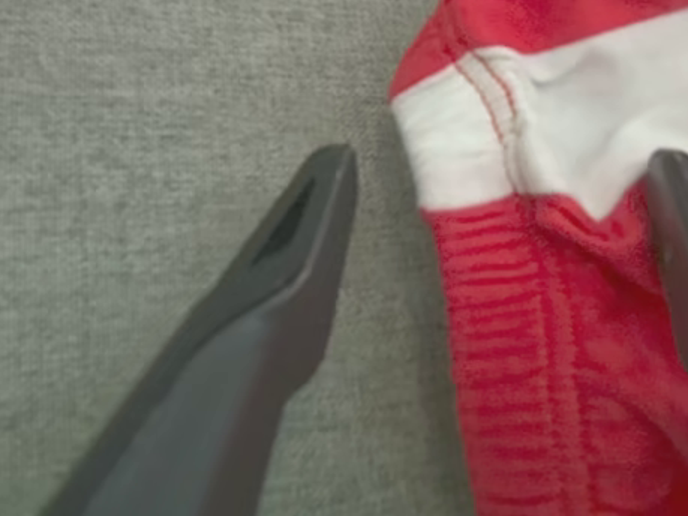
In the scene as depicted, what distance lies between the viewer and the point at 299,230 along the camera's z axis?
0.300ft

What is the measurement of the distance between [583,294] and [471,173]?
0.023 meters

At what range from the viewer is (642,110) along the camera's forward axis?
0.332 feet

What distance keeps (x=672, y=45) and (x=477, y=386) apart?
5.8 centimetres

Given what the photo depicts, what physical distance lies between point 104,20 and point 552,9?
7.1 centimetres

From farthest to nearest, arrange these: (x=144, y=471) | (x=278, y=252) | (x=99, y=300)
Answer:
(x=99, y=300)
(x=278, y=252)
(x=144, y=471)

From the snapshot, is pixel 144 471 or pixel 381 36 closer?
pixel 144 471

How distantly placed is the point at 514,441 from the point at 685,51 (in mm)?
63

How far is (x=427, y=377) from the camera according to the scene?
0.120m

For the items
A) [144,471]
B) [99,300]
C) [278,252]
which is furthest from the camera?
[99,300]

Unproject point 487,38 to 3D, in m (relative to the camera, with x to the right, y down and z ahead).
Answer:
(0.020, -0.031, 0.101)

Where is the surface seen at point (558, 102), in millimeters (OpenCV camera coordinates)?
(31, -22, 101)

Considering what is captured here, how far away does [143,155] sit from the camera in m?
0.117

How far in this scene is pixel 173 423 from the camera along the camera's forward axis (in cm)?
7.3

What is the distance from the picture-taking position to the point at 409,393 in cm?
11.9

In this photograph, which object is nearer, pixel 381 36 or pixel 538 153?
pixel 538 153

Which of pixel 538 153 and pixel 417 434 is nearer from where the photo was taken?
pixel 538 153

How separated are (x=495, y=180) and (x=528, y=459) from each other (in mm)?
38

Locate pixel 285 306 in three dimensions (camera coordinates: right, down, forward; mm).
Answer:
(-6, 5, 83)

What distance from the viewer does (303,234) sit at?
91 mm

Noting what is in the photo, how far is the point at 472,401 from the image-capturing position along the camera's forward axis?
0.103 m

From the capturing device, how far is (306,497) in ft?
0.373

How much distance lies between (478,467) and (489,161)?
42mm
